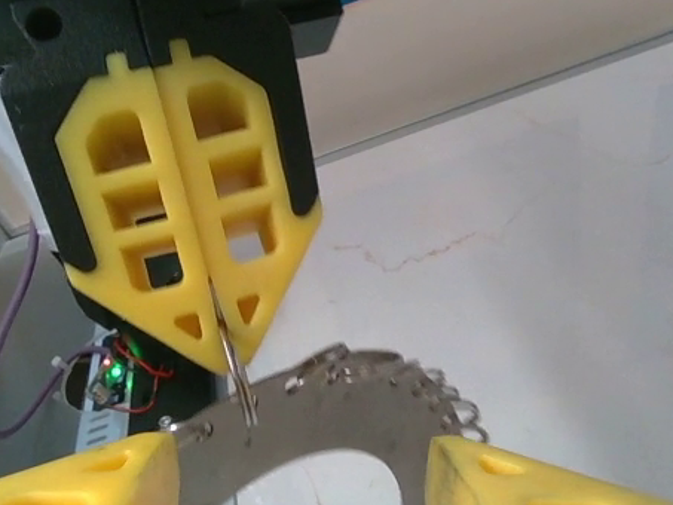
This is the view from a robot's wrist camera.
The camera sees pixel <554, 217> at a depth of 19.9 inches.
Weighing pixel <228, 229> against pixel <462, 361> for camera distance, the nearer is pixel <228, 229>.
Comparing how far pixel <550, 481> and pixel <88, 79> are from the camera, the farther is pixel <88, 79>.
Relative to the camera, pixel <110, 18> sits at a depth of 3.9 inches.
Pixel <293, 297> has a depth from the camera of 20.1 inches.
